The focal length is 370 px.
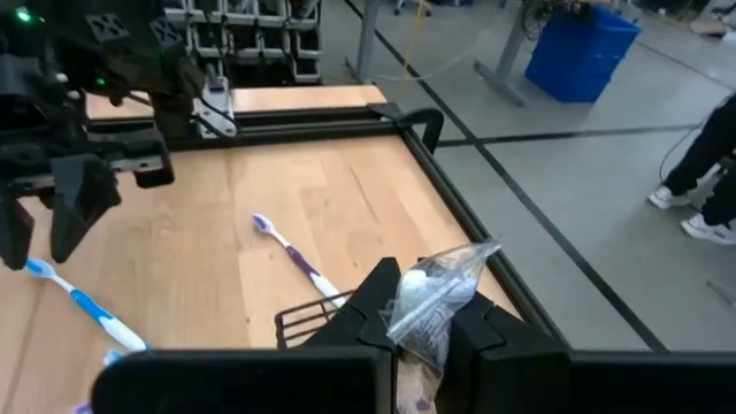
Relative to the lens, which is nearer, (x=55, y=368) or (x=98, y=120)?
(x=55, y=368)

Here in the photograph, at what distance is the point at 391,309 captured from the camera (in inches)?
2.83

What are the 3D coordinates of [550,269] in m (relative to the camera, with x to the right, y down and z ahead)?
(0.794, 0.265, 1.628)

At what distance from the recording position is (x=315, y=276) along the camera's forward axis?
1.395 feet

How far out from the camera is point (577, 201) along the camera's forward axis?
2.010m

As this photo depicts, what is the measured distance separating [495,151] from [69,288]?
2206 mm

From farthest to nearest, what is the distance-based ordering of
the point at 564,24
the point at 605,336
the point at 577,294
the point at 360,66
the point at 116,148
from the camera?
1. the point at 564,24
2. the point at 360,66
3. the point at 577,294
4. the point at 605,336
5. the point at 116,148

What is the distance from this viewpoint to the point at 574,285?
5.175 ft

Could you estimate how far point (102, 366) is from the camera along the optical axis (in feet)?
1.084

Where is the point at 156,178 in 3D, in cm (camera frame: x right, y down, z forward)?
(-19.4, -2.8, 33.7)

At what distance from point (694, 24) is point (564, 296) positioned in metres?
5.529

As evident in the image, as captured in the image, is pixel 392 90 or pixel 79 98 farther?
pixel 392 90

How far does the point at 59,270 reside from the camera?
0.389 meters

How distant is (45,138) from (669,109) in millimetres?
4081

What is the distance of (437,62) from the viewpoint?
10.177ft

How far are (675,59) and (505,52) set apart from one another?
111.36 inches

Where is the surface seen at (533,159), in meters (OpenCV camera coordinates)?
(0.989, -0.303, 2.245)

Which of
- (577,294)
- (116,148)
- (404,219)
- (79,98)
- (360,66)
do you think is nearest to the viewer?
(116,148)

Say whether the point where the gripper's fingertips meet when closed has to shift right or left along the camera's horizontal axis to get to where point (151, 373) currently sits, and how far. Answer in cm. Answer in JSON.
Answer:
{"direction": "left", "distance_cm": 3.1}

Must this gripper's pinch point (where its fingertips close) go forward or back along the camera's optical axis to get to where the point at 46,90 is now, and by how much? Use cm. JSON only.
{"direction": "forward", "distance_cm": 16.0}

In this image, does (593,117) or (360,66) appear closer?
(360,66)

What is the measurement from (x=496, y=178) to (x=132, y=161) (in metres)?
1.963

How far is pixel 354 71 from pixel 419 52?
85.7 centimetres

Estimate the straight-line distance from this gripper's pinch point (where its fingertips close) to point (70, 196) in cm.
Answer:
28.4

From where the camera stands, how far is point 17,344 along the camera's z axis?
33.3 centimetres

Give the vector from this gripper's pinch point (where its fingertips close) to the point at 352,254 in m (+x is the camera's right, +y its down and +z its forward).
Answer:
(-0.032, 0.038, 0.355)

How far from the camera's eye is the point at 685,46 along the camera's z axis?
181.18 inches
